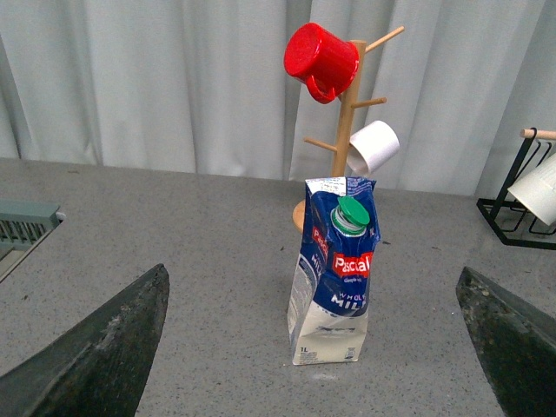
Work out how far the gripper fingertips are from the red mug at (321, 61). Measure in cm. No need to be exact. That's about 37 cm.
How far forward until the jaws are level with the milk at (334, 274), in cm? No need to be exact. About 15 cm along the axis.
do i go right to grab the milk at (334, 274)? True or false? true
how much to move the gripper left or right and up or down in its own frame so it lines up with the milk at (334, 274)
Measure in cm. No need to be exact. Move the gripper 4 cm to the right and 12 cm down.
